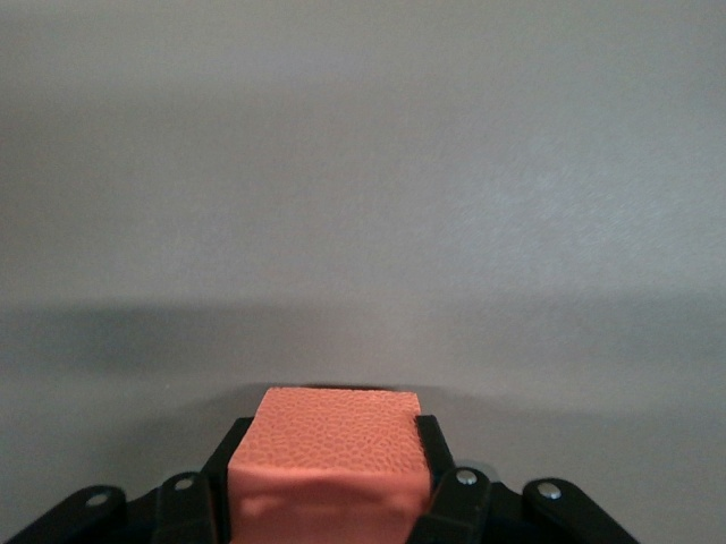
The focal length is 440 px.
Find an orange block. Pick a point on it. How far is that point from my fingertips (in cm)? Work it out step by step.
Where the fingertips would meet: at (336, 433), depth ≈ 16.4 cm
Orange block: at (329, 467), depth ≈ 12.5 cm
Ahead = object depth − fingertip depth = 12.5 − 16.4 = -3.9 cm
Right of the fingertips ≈ 0.1 cm
Down from the fingertips ≈ -0.4 cm
Distance = √(ahead² + right² + down²) = √((-3.9)² + 0.1² + (-0.4)²) = 3.9 cm
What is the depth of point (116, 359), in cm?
20.0
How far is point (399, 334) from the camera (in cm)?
19.9
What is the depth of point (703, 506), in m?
0.197
